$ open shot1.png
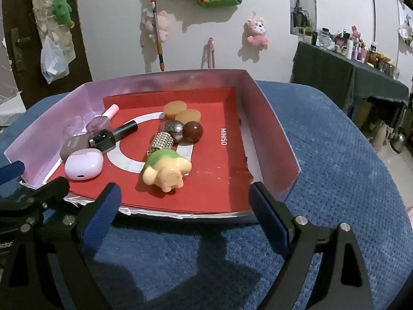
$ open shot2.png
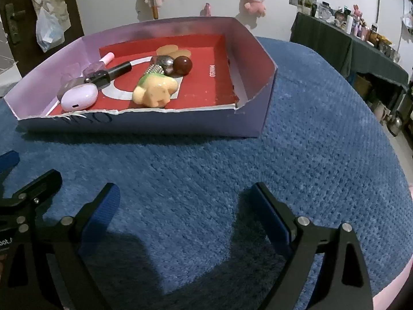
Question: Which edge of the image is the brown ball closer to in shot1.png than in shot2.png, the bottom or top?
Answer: bottom

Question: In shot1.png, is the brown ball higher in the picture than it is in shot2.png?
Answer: no

